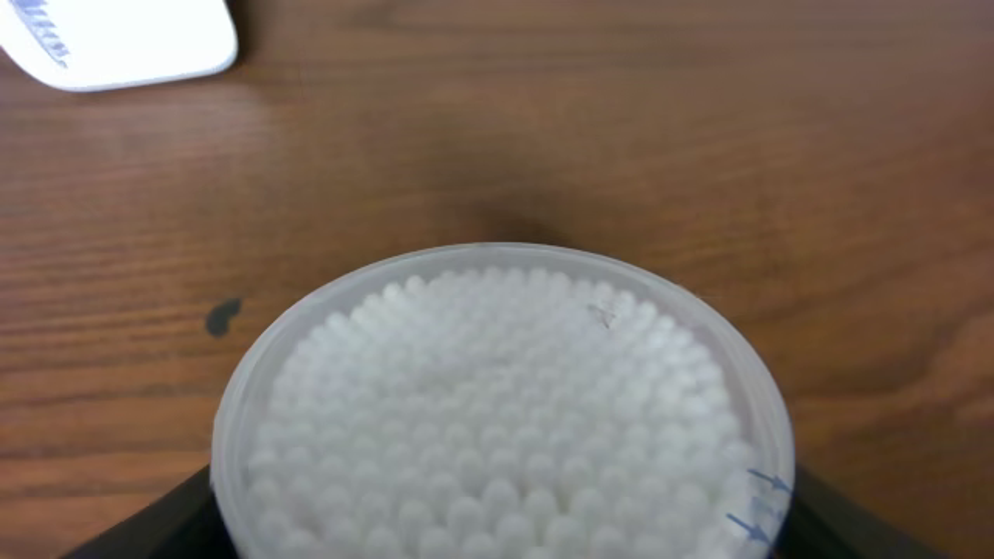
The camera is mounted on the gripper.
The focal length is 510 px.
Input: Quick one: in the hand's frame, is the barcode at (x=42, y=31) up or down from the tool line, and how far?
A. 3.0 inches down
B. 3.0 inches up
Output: B
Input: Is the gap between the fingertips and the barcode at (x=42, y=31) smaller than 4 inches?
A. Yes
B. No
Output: B
